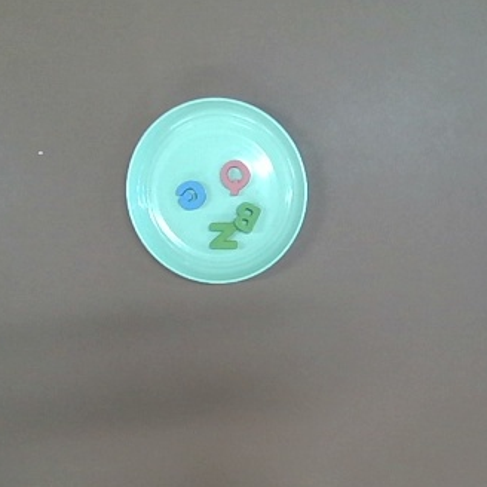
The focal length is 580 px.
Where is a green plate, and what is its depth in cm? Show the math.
Location: (217, 192)
Endpoints: (216, 98), (216, 282)
Apparent size = 282 - 98 = 184 px
Actual size ~ 19.9 cm
Depth = focal length * actual size / apparent size = 580 * 19.9 / 184 = 62.7 cm
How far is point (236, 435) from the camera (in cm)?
71.6
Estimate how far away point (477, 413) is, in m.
0.70
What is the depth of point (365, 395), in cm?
69.8
